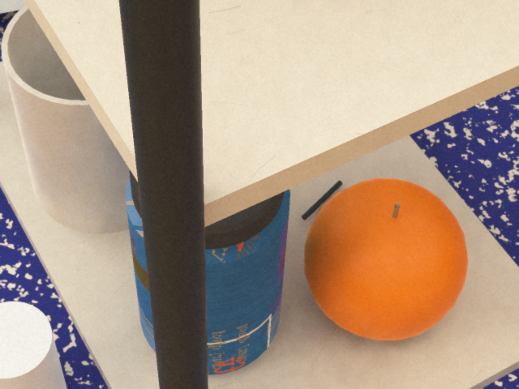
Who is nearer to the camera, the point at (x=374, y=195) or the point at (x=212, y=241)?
The point at (x=212, y=241).
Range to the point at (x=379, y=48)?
32.6 centimetres.
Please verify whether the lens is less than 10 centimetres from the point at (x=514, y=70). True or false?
False.
